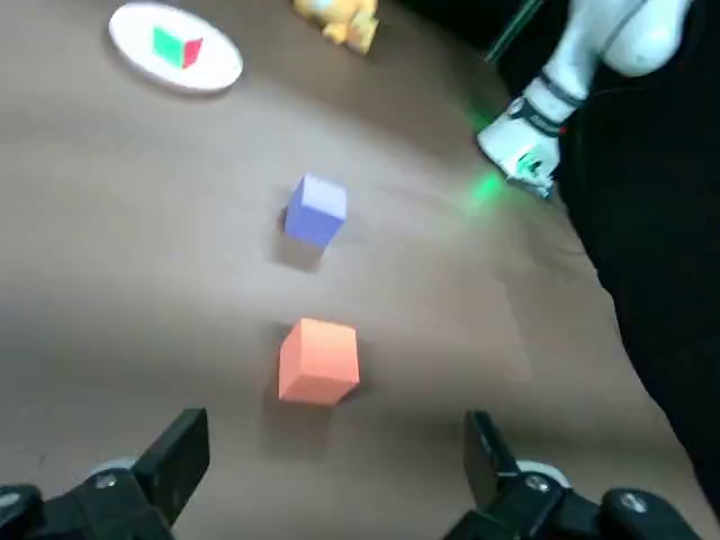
A scan reads the image's pixels row by row starting from the top. Which does it reach first, the orange block at (318, 353) or the purple block at (316, 216)?
The purple block
Would moving the gripper right in the camera's view bring it closer to the purple block at (316, 216)?
No
Which sideways direction, right or left, would not bring the gripper nearer to the purple block at (316, 216) as the camera sees it?
Right
